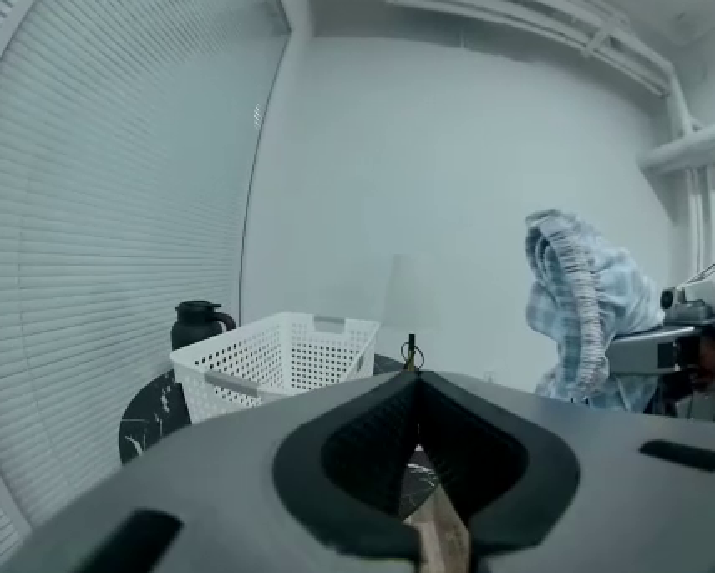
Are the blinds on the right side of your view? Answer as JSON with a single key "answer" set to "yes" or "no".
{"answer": "no"}
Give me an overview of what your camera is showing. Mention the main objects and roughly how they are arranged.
Past my dark gripper jaws, a white plastic basket with holes in its sides sits on a dark, marbled table, with a black jug beside it and a lamp with a pale shade nearby. On the right, another gripper is holding up a bunched, light blue checked cloth item. The background is a plain pale wall, with blinds on the left and white pipes at the upper right.
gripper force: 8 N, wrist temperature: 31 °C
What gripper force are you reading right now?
8 N
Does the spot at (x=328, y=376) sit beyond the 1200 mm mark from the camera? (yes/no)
no
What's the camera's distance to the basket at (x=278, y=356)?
I'd say 617 mm.
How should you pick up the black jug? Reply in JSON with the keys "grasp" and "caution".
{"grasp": "close the jaws around the handle on its side", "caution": "keep it upright in case there is liquid inside"}
